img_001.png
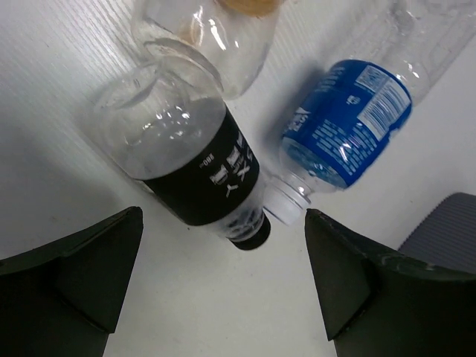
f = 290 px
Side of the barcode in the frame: right.
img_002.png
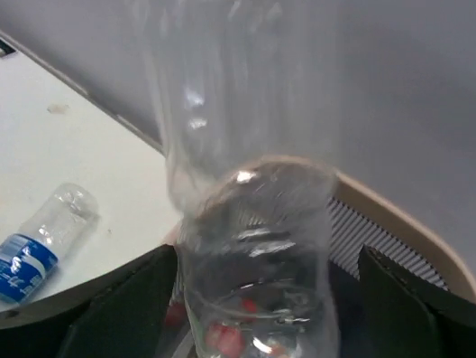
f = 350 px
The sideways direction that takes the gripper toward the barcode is left.
